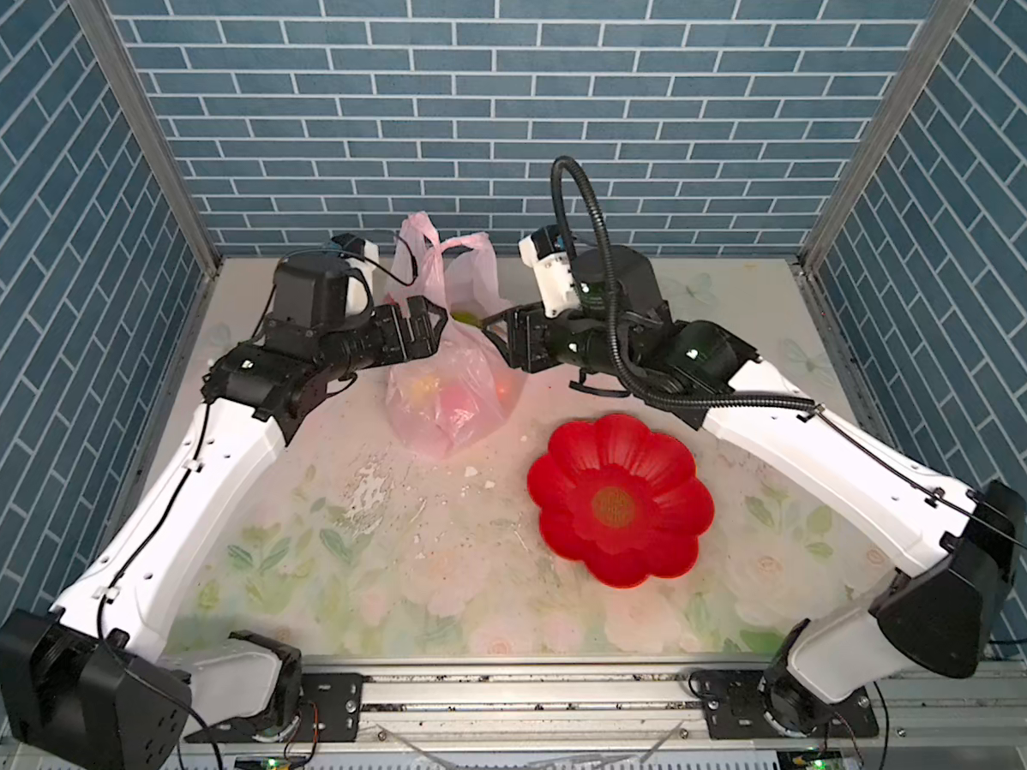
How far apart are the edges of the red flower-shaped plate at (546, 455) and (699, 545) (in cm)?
23.7
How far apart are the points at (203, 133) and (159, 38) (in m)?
0.16
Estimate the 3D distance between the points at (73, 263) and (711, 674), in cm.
98.9
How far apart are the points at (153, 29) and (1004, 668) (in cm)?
144.0
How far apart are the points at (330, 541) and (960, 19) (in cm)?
114.8
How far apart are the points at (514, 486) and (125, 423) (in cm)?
62.0
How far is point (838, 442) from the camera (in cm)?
47.1
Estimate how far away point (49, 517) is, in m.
0.81
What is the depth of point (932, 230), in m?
0.94
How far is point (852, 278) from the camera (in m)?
1.15
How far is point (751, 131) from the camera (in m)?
1.05
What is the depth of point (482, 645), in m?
0.80
